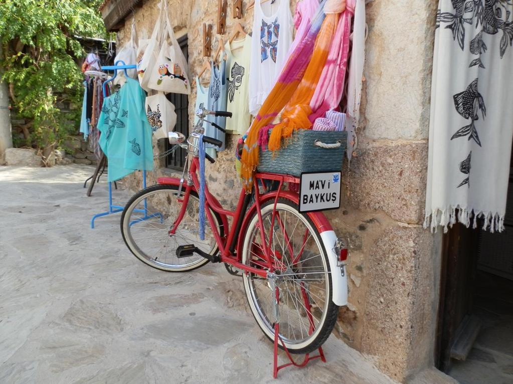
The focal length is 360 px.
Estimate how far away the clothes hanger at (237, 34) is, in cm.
279.5
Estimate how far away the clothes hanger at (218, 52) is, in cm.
309.8
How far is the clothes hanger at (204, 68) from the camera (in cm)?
336.7
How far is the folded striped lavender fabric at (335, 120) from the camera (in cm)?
166.6
